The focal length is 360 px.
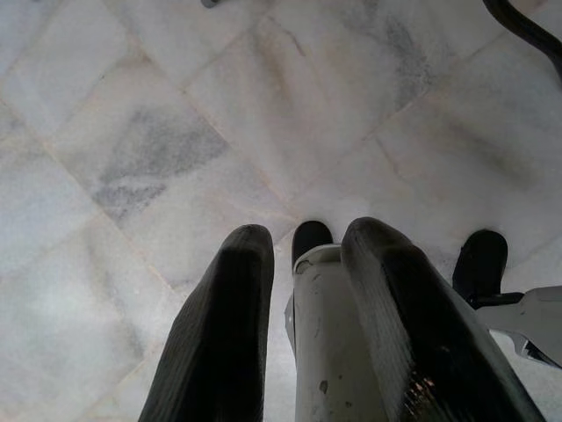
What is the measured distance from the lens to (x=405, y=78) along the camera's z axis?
24.64 inches

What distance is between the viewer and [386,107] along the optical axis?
628 mm

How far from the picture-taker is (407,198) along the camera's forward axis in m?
0.626

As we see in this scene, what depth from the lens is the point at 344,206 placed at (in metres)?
0.633

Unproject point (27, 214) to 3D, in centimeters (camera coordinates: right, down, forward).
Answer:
(-48.2, 0.3, 67.1)

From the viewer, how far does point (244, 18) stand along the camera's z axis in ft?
2.114

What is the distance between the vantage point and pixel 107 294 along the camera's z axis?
26.08 inches

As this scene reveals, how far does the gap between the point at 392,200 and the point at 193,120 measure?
1.250 feet

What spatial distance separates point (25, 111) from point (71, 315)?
0.392 m

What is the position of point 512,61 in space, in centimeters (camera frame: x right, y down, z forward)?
(39.3, -25.9, 61.4)

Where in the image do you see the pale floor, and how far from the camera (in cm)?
[176, 132], 65.0 cm

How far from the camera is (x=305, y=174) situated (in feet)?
2.089

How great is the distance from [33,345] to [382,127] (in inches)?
29.91

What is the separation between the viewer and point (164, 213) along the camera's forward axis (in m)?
0.652

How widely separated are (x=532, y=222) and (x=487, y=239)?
8.3cm
